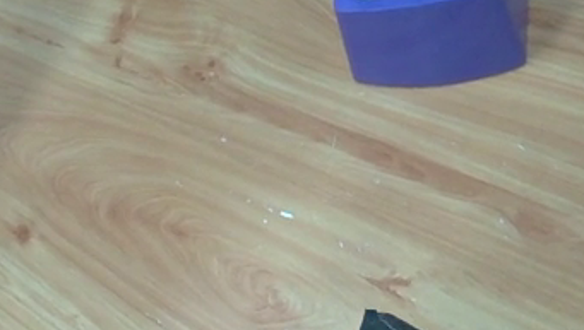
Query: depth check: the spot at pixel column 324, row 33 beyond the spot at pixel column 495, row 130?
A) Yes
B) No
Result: A) Yes
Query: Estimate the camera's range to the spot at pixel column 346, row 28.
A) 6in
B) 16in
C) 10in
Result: B) 16in
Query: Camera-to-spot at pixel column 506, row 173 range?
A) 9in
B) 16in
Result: B) 16in
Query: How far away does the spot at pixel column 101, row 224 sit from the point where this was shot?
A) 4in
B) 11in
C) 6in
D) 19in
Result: D) 19in
